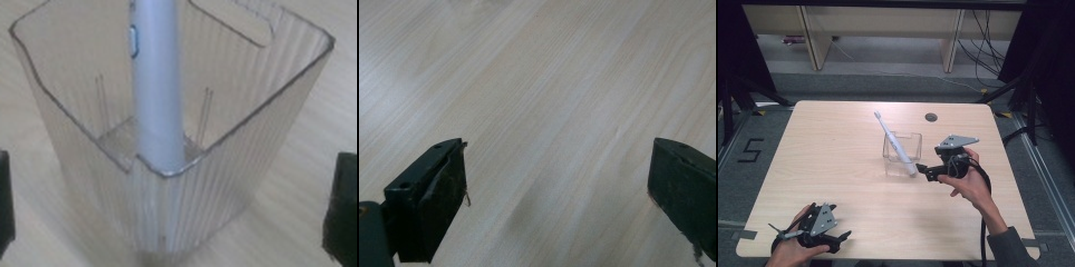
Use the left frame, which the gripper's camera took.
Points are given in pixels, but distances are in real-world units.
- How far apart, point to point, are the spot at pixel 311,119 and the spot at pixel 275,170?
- ~5.4 cm
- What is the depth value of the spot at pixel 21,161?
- ~25.8 cm
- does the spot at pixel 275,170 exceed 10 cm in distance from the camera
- Yes
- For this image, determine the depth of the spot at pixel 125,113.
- ~27.1 cm
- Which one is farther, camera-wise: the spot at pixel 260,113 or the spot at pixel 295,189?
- The spot at pixel 295,189
